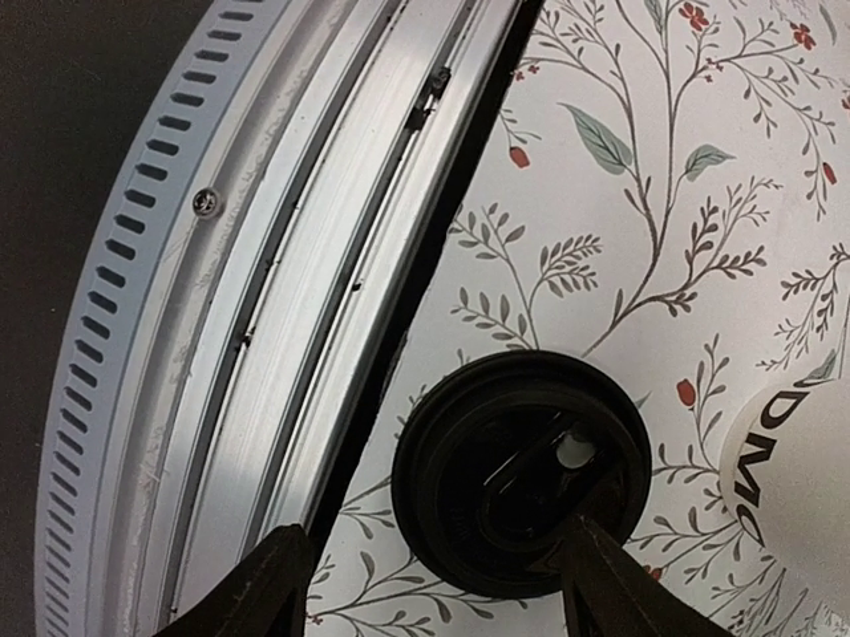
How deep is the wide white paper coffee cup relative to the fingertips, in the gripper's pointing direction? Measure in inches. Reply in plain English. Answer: It's 0.6in.
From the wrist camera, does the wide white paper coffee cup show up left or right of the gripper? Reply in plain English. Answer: Looks like right.
